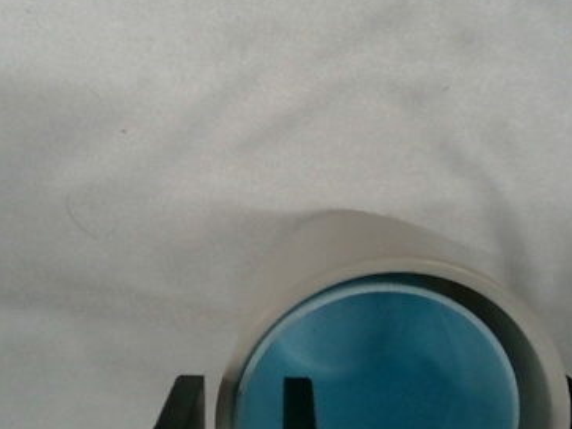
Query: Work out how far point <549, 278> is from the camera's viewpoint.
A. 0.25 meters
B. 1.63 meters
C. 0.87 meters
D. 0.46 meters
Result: A
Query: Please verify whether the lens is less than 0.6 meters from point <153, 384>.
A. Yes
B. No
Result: A
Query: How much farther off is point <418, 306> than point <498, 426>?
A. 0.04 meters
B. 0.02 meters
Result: A
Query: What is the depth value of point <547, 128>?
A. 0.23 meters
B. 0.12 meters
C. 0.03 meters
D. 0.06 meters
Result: A
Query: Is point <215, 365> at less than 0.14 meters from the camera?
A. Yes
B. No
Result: B
